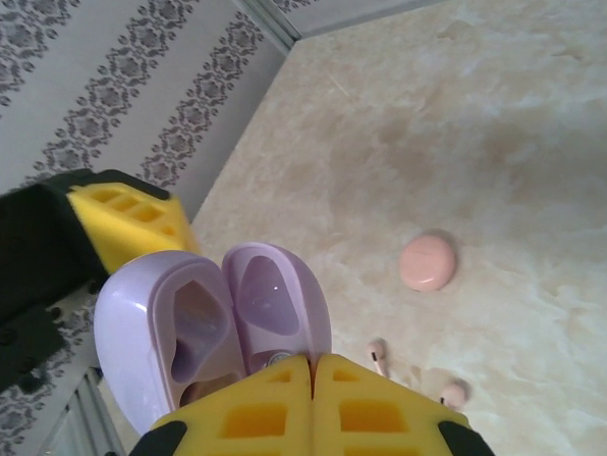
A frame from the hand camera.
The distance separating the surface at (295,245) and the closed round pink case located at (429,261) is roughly 19 centimeters.
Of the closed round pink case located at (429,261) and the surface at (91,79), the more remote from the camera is the surface at (91,79).
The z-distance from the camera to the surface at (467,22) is 46 centimeters.
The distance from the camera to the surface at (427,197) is 38 centimeters.
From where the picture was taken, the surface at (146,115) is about 69 centimeters away.
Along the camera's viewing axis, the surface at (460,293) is 32 centimeters out.
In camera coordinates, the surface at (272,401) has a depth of 7 centimeters.
